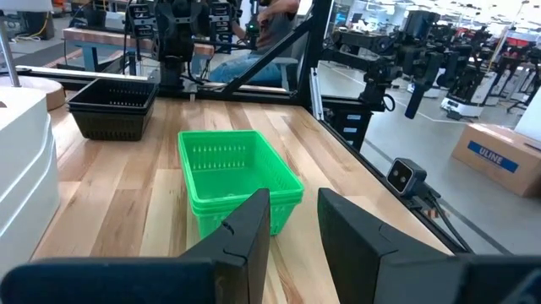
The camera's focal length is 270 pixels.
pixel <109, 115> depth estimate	42.5 centimetres
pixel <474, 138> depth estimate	261.3 centimetres
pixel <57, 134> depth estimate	44.0 centimetres
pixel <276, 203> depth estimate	27.9 centimetres
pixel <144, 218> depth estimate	31.0 centimetres
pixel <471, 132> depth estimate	263.9 centimetres
